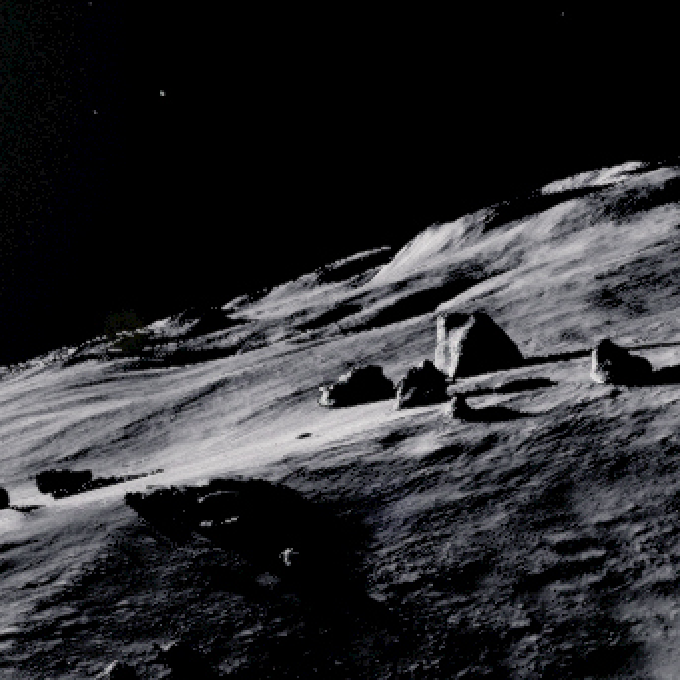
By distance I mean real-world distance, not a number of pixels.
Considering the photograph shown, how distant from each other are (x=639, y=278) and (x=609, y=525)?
65.8m

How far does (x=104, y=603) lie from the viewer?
11129 millimetres

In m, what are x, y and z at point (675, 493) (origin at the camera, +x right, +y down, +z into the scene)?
(6.35, 3.09, 13.36)

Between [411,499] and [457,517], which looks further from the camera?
[411,499]

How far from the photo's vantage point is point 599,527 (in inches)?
495

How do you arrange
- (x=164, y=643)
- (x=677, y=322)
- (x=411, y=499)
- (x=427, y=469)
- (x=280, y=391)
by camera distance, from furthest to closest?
1. (x=280, y=391)
2. (x=677, y=322)
3. (x=427, y=469)
4. (x=411, y=499)
5. (x=164, y=643)

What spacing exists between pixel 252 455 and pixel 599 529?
13654 mm

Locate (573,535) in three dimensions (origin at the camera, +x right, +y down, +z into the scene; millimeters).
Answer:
(4233, 3729, 12430)

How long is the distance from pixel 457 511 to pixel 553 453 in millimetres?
3736

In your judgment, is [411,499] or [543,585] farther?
[411,499]

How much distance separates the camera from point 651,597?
33.6 ft

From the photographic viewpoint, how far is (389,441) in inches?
824

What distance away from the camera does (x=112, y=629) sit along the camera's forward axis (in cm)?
1023

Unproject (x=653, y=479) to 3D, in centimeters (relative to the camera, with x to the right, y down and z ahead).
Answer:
(628, 299, 1412)

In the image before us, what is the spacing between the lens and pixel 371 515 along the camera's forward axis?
48.2ft

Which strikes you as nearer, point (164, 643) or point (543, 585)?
point (164, 643)

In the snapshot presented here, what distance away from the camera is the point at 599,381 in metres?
22.4

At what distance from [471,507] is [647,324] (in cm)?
4277

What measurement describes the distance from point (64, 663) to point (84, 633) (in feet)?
2.76

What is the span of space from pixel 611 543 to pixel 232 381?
6864 centimetres

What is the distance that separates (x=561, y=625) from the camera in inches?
385

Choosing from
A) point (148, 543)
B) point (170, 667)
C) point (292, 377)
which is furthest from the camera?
point (292, 377)

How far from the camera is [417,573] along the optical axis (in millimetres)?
11579
